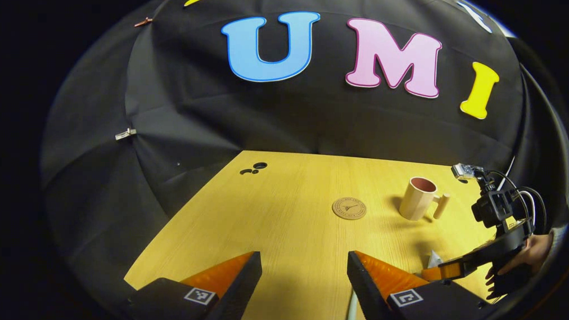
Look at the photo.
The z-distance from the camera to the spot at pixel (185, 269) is 25.5 cm.
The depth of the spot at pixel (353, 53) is 45.9 cm.
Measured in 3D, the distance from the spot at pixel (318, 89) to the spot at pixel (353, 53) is 18.9 cm.
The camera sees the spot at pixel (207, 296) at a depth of 6.0 cm.
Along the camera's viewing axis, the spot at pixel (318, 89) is 56.2 cm out.
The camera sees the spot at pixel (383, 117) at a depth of 56.8 cm.
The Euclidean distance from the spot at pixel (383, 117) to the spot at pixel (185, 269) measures 76.5 cm.
